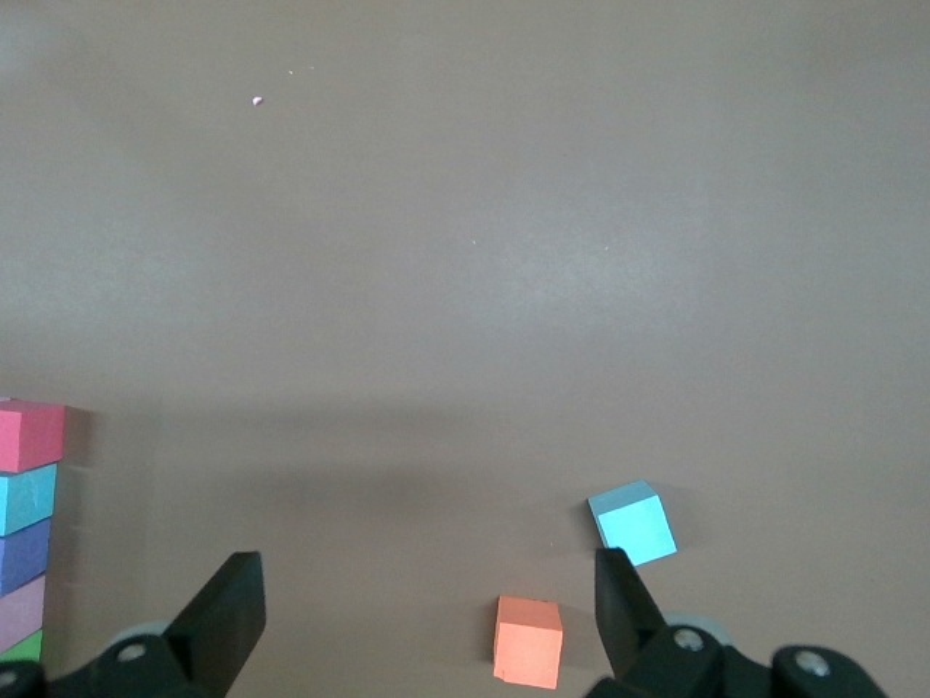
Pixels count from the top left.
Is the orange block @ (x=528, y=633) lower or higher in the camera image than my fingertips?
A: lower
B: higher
A
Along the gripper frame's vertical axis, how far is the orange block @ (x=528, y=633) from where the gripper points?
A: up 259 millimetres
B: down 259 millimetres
B
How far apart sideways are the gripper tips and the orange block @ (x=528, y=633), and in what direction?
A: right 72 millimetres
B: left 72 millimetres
A
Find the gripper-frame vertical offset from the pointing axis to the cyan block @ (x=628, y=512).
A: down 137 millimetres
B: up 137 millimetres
A
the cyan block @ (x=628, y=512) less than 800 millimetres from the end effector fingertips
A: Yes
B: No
A
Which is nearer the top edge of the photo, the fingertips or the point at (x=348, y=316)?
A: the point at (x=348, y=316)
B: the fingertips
A
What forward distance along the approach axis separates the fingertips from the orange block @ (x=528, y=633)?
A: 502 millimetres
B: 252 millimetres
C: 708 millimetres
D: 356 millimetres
D
